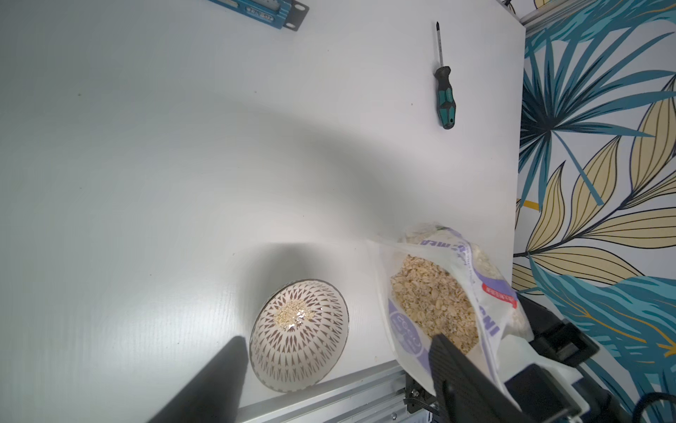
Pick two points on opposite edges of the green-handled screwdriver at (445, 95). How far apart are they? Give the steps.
True span ≈ 16.8 cm
Edge pixels: (440, 38), (448, 129)
Span in the image = √((448 - 440)² + (129 - 38)²) = 91 px
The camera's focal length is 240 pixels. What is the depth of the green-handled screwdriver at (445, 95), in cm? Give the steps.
Distance from the camera = focal length × true span / span in the image = 240 × 16.8 / 91 = 44.3 cm
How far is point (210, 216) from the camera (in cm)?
26.3
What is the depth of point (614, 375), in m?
0.479
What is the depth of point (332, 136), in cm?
33.7
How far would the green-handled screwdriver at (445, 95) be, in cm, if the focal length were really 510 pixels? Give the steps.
Distance from the camera = focal length × true span / span in the image = 510 × 16.8 / 91 = 94.2 cm
